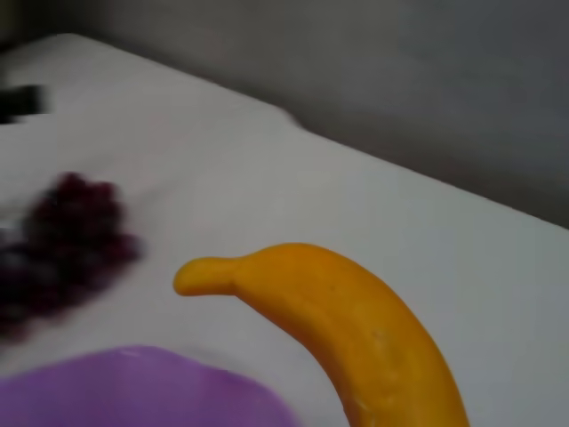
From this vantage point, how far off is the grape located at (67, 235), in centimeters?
42.3 centimeters.
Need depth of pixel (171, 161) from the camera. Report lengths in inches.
21.7 inches.
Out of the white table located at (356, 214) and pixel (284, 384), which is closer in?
Pixel (284, 384).
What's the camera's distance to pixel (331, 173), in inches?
21.2 inches.
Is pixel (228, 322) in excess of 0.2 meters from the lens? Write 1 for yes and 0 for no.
1
